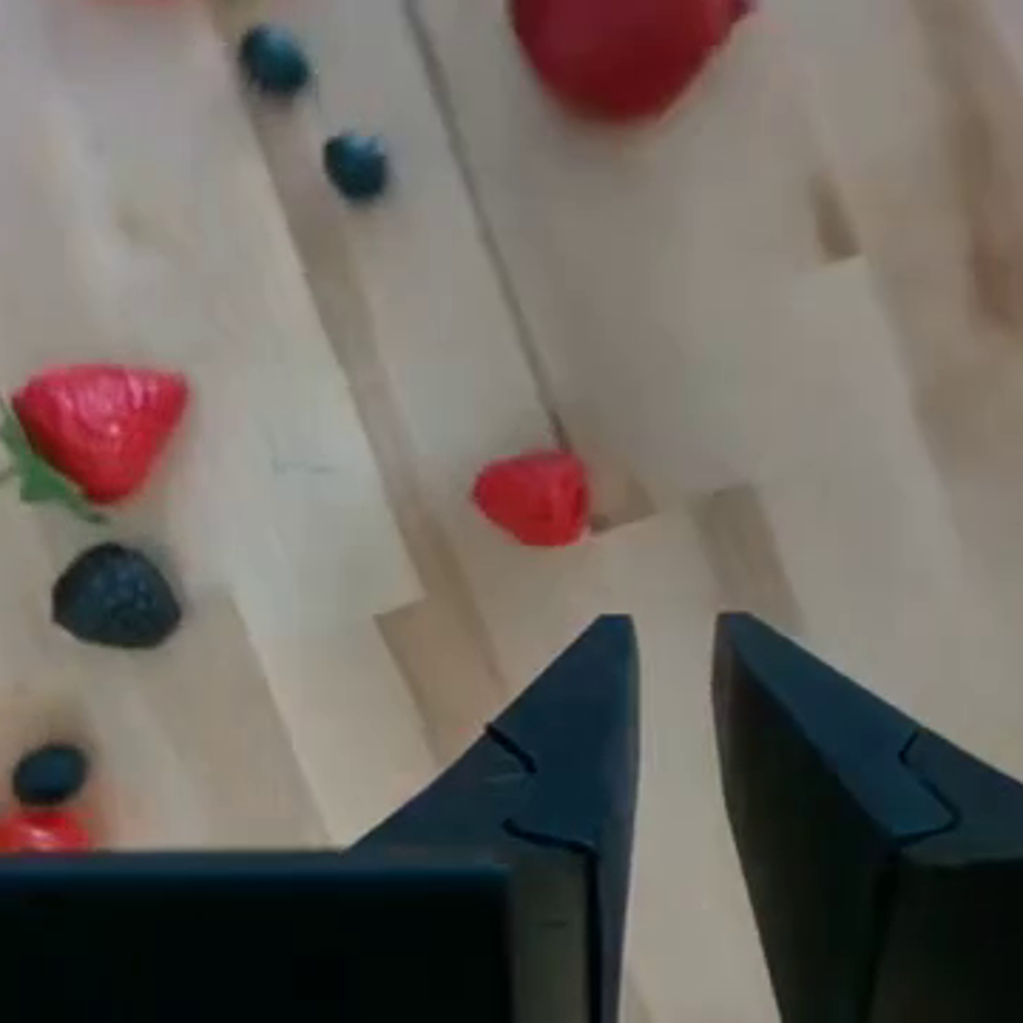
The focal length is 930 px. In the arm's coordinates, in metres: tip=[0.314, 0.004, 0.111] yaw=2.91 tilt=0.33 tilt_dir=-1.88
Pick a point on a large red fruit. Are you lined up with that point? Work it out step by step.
Large red fruit: pixel (620, 52)
Where the gripper would land: (634, 573)
Offset right in the picture ~ -0.005 m
Offset up in the picture ~ 0.113 m
Picture right, in the arm's axes = (cos(yaw), sin(yaw)) = (cos(2.91), sin(2.91)) = (-0.973, 0.230)
Picture up, in the arm's axes = (-sin(yaw), cos(yaw)) = (-0.230, -0.973)
Move = offset right * picture right + offset up * picture up = -0.005 * (-0.973, 0.230) + 0.113 * (-0.230, -0.973) = (-0.021, -0.111) m
New position = tip + move = (0.314, 0.004) + (-0.021, -0.111) = (0.293, -0.107) m
Length of the move = sqrt((-0.021)**2 + (-0.111)**2) = 0.113 m
Lined up (within 0.02 m)? 0.113 >= 0.02, so no
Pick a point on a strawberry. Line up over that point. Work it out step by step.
Strawberry: pixel (532, 495)
Where the gripper would land: (634, 573)
Offset right in the picture ~ -0.024 m
Offset up in the picture ~ 0.020 m
Picture right, in the arm's axes = (cos(yaw), sin(yaw)) = (cos(2.91), sin(2.91)) = (-0.973, 0.230)
Picture up, in the arm's axes = (-sin(yaw), cos(yaw)) = (-0.230, -0.973)
Move = offset right * picture right + offset up * picture up = -0.024 * (-0.973, 0.230) + 0.020 * (-0.230, -0.973) = (0.019, -0.025) m
New position = tip + move = (0.314, 0.004) + (0.019, -0.025) = (0.333, -0.021) m
Length of the move = sqrt(0.019**2 + (-0.025)**2) = 0.031 m
Lined up already (within 0.02 m)? 0.031 >= 0.02, so no
